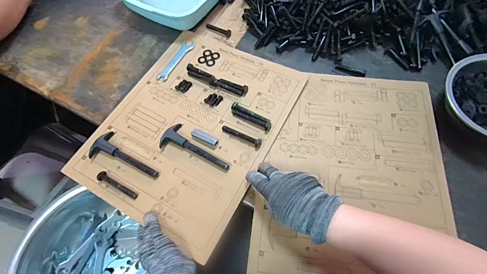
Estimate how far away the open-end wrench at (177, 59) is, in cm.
55.0
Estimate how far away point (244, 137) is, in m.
0.450
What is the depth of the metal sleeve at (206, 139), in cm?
46.2
